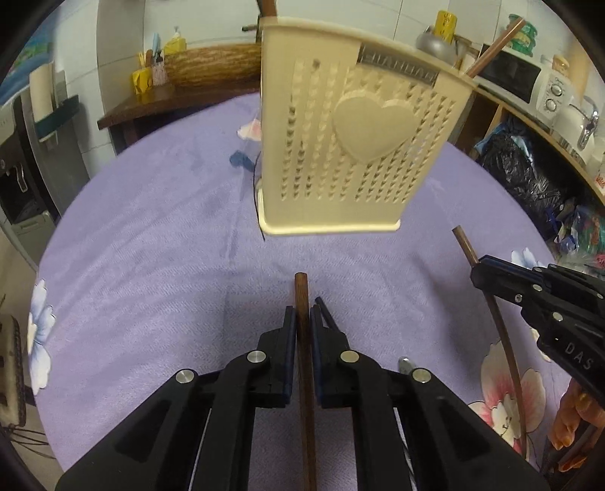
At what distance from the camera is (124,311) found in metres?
0.13

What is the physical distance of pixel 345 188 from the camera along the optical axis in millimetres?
165

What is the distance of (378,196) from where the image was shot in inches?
6.91

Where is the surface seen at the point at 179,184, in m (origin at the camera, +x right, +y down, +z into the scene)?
(-0.131, -0.073, 0.212)

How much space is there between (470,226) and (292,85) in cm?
26.6

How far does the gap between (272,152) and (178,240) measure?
0.342 ft

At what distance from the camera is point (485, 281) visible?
0.371 feet

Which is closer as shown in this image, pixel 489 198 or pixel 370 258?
pixel 370 258

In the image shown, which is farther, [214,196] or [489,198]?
[489,198]

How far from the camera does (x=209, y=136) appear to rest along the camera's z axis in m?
0.28

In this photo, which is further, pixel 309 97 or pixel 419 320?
pixel 419 320

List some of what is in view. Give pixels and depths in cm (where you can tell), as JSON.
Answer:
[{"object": "microwave", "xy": [521, 76]}, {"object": "brown wooden chopstick", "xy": [301, 291], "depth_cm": 13.6}, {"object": "cream perforated utensil basket", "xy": [351, 159], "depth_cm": 14.1}, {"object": "black bag", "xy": [518, 177]}, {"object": "purple flowered cloth", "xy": [151, 246], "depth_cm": 16.2}, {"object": "wicker basket", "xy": [212, 68], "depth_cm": 46.2}]

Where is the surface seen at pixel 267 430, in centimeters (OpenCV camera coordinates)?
(-2.0, 9.9, 10.1)

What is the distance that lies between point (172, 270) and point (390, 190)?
0.18m

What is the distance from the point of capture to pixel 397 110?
0.11 metres

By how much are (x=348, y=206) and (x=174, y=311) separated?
149mm

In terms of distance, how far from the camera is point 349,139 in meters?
0.13

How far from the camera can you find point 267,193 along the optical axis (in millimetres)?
160
